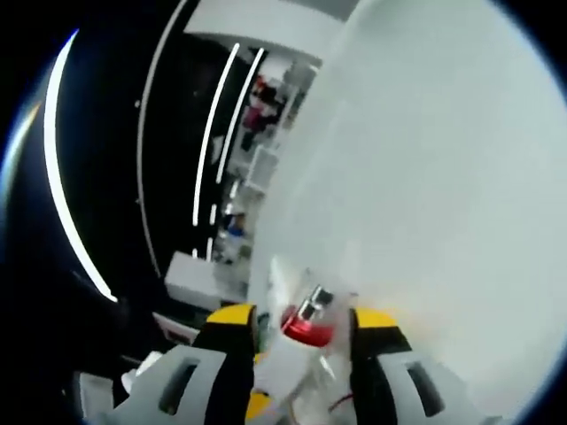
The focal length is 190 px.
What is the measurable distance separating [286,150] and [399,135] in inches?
26.01

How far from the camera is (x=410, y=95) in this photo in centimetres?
11.1

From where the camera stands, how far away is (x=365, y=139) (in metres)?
0.175

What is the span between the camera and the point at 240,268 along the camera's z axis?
12.959 ft

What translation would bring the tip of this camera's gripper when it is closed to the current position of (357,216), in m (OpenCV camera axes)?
(0.043, -0.060, 0.032)

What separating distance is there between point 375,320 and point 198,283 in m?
4.524

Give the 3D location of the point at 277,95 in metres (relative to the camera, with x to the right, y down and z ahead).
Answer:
(-0.335, -2.406, 2.988)

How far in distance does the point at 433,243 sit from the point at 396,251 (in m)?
0.029

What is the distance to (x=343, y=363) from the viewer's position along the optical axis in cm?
10.7

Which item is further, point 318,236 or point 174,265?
point 174,265

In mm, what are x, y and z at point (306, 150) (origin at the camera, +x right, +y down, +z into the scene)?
(25, -165, 412)

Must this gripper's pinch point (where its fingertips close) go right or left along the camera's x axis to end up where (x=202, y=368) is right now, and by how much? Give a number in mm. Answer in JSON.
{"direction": "left", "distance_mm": 45}

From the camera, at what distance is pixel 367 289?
12.2 cm

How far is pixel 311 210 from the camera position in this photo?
0.907 feet

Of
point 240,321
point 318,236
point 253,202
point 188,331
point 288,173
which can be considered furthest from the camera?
point 253,202

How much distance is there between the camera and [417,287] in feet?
0.270

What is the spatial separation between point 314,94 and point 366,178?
1.788 ft

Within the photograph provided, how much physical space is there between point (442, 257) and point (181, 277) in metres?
4.781

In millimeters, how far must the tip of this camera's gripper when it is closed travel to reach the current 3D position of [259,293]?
422

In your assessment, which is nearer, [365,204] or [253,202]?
[365,204]

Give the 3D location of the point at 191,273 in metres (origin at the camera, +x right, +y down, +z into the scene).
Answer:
(-2.467, 1.230, 3.891)

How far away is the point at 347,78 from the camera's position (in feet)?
0.864

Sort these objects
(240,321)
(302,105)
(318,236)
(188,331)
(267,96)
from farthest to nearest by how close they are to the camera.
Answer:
(267,96) > (302,105) > (188,331) > (318,236) > (240,321)

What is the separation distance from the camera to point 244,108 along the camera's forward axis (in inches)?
159.11

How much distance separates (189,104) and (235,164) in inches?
79.34

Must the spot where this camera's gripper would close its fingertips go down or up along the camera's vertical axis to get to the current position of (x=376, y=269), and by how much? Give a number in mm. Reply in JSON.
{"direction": "up", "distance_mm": 22}
